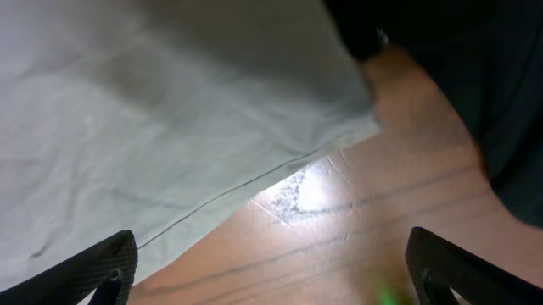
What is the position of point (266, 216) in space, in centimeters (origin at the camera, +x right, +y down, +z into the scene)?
(-0.1, 4.2, 17.7)

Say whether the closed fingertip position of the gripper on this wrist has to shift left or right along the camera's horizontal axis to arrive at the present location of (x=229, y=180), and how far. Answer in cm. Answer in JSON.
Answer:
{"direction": "left", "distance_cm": 2.4}

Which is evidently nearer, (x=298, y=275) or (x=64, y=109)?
(x=64, y=109)

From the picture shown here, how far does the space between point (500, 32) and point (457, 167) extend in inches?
3.01

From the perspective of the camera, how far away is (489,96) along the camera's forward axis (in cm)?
12.7

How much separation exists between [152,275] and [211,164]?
0.109 m

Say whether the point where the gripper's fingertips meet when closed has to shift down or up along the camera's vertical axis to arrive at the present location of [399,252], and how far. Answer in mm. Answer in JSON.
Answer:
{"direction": "down", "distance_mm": 34}

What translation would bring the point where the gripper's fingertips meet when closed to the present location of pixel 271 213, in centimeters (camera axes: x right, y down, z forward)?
(0.2, 0.5, 8.2)

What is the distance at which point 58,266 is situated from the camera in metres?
0.068

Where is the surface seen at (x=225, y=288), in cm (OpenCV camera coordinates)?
(-3.3, 10.4, 20.8)

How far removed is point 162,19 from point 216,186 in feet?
0.311

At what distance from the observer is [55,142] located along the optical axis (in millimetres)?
160

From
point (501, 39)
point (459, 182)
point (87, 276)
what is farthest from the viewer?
point (459, 182)

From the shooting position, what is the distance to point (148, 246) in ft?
0.629

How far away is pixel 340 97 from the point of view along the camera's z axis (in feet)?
0.469

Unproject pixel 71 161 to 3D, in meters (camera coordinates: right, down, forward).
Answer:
(-0.119, 0.006, 0.165)

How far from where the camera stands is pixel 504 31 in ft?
0.357

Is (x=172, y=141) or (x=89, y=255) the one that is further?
(x=172, y=141)

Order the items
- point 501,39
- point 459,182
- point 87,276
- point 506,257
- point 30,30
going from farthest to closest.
point 506,257 > point 459,182 > point 30,30 > point 501,39 > point 87,276

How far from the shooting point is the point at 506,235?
0.177 m

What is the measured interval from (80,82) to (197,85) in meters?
0.062

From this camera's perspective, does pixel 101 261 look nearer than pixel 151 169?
Yes

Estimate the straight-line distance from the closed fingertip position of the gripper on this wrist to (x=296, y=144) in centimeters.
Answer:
7.3

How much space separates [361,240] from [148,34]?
175 mm

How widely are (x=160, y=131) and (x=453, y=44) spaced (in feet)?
0.493

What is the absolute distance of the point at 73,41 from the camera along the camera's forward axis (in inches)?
5.32

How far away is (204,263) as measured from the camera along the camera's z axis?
0.197 metres
